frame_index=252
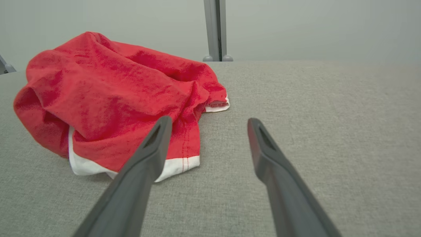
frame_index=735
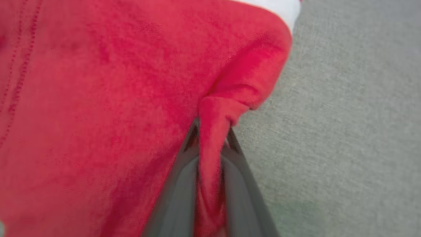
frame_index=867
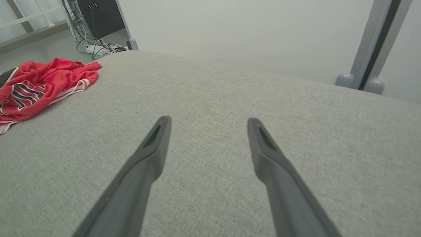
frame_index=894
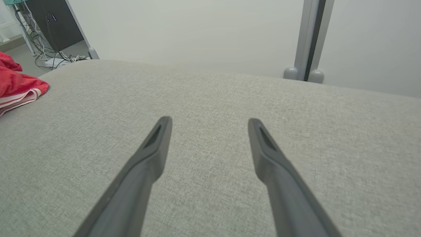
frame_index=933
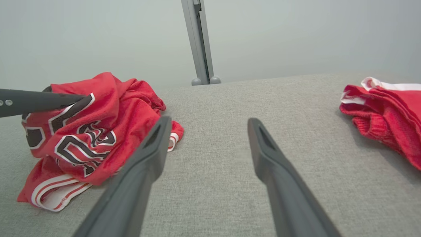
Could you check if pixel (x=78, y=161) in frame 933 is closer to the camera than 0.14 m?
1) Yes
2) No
2

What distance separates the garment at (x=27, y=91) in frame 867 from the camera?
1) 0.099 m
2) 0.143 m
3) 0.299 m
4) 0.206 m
3

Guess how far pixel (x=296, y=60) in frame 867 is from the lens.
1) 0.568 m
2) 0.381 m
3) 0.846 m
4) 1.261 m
1

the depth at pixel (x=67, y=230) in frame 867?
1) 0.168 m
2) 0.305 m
1

